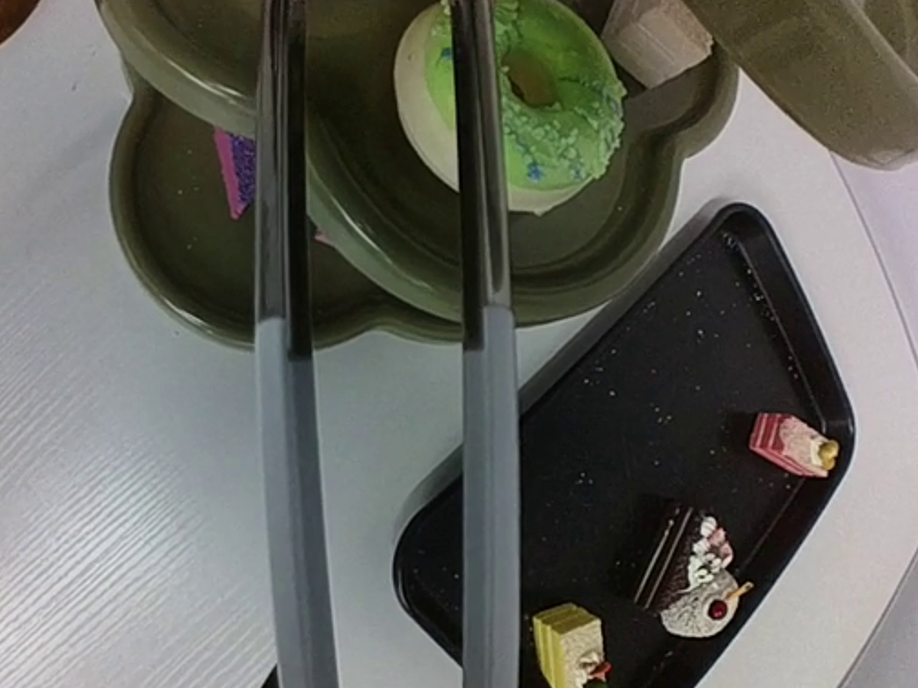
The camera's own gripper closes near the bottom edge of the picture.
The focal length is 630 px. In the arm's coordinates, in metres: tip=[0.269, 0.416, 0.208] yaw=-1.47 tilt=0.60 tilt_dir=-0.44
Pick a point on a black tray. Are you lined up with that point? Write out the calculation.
Black tray: pixel (638, 432)
Where the gripper would land if it went straight down: (260, 486)
Gap right in the image ~ 0.223 m
Gap up in the image ~ 0.017 m
Image right, in the arm's axes = (cos(yaw), sin(yaw)) = (cos(-1.47), sin(-1.47)) = (0.101, -0.995)
Image up, in the arm's axes = (-sin(yaw), cos(yaw)) = (0.995, 0.101)
Move = gap right * image right + gap up * image up = 0.223 * (0.101, -0.995) + 0.017 * (0.995, 0.101) = (0.039, -0.220) m
Target = tip + move = (0.269, 0.416) + (0.039, -0.220) = (0.308, 0.196) m
Distance to move = sqrt(0.039**2 + (-0.220)**2) = 0.223 m
Lined up (within 0.02 m)? 0.223 >= 0.02, so no
